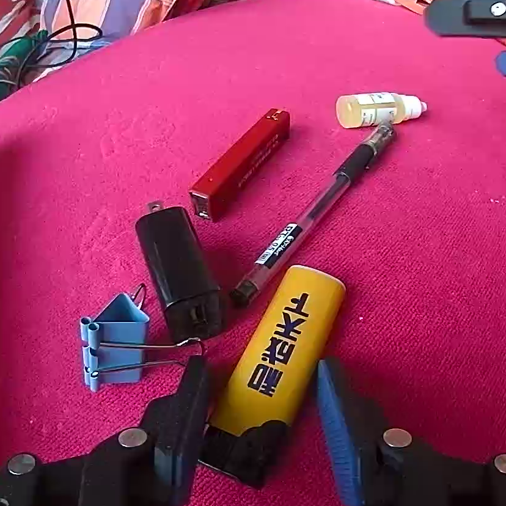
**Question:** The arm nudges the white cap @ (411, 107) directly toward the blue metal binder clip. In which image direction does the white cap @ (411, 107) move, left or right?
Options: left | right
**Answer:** left

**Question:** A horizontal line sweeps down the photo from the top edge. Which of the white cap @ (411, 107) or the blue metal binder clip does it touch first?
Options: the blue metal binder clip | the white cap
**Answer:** the white cap

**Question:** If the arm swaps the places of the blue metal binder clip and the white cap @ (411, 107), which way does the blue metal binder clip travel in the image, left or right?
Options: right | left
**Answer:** right

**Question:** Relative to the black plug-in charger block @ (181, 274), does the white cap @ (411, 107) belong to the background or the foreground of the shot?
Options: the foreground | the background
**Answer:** the background

